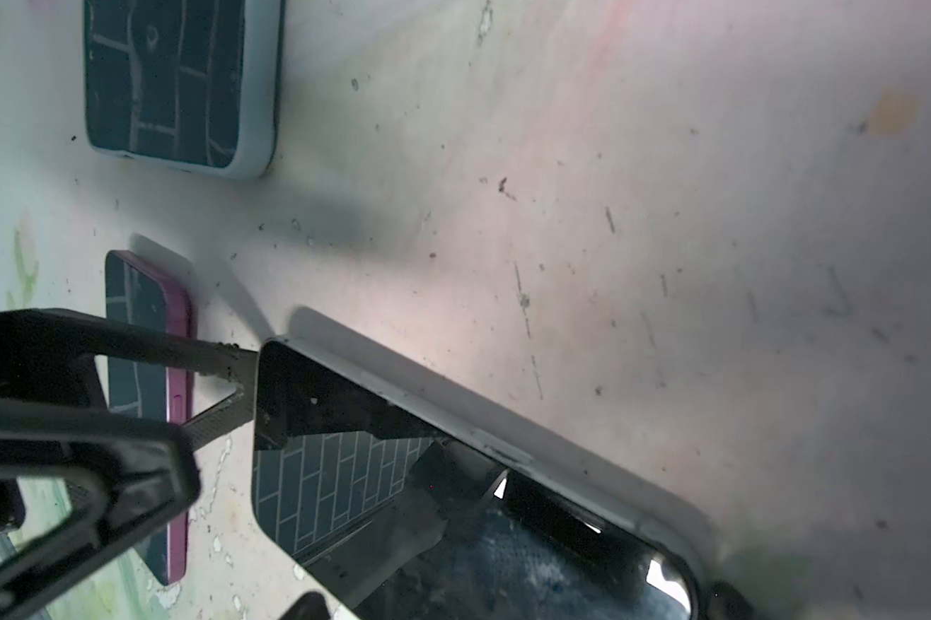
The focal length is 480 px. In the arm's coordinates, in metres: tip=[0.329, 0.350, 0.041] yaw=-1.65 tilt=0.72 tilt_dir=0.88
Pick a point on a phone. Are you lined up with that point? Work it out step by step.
Phone: pixel (145, 295)
Spot straight below the gripper: (560, 561)
Gap right in the picture ≈ -0.197 m
Gap up in the picture ≈ 0.062 m
Picture right, in the arm's axes = (cos(yaw), sin(yaw)) = (cos(-1.65), sin(-1.65)) = (-0.079, -0.997)
Picture up, in the arm's axes = (-sin(yaw), cos(yaw)) = (0.997, -0.079)
Move = gap right × picture right + gap up × picture up = -0.197 × (-0.079, -0.997) + 0.062 × (0.997, -0.079) = (0.077, 0.192) m
Target = tip + move = (0.329, 0.350) + (0.077, 0.192) = (0.406, 0.542) m
Length of the move = √(0.077² + 0.192²) = 0.207 m
Lined up (within 0.02 m)? 0.207 ≥ 0.02, so no
